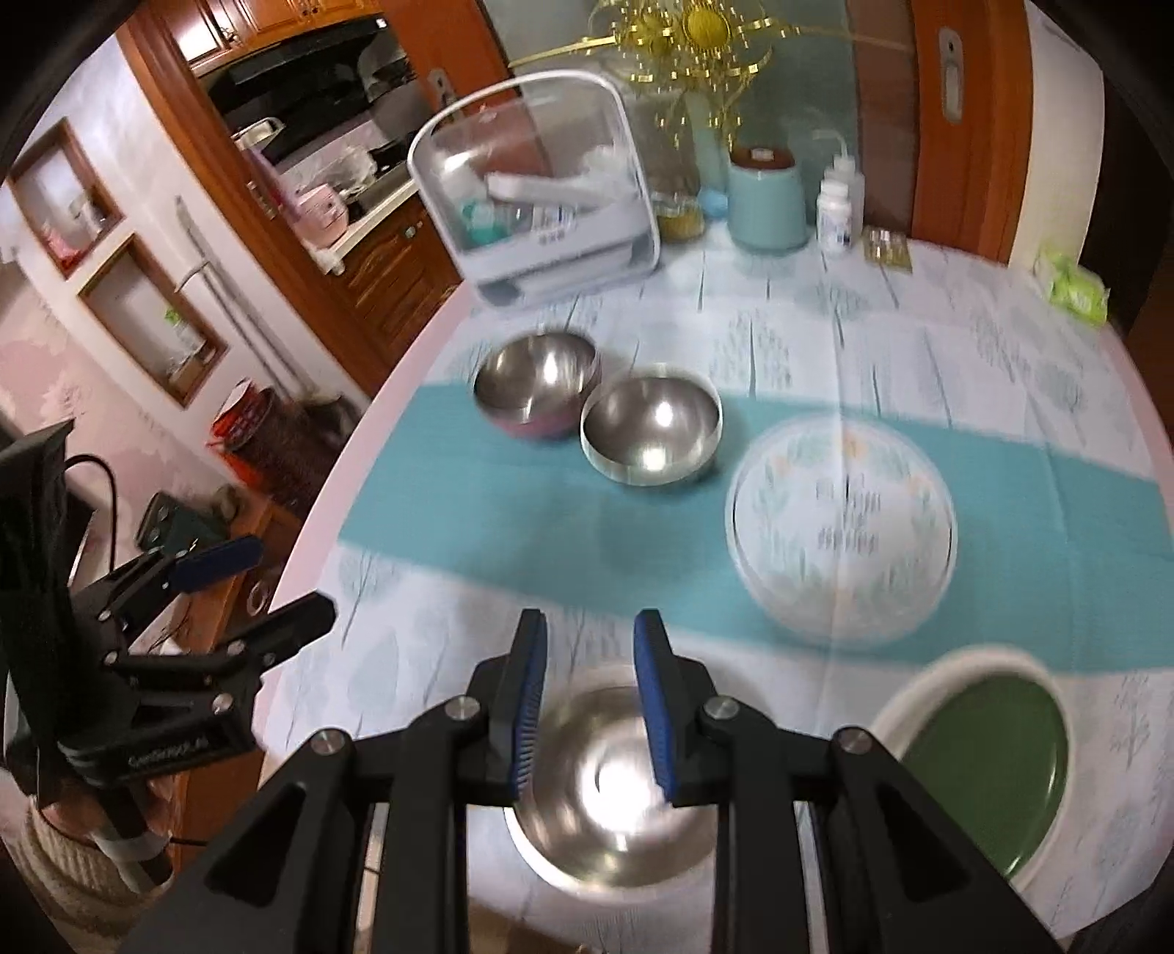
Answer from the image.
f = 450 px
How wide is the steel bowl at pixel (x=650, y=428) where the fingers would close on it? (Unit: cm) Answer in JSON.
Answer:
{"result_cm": 11.0}
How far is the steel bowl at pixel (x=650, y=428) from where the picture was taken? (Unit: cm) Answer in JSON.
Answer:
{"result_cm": 36.5}
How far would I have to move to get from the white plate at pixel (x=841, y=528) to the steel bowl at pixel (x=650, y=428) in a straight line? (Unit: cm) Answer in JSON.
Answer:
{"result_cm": 17.5}
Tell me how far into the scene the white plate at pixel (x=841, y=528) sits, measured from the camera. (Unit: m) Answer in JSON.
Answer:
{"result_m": 0.308}
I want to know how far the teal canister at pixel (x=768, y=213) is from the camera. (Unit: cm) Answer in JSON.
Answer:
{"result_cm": 45.1}
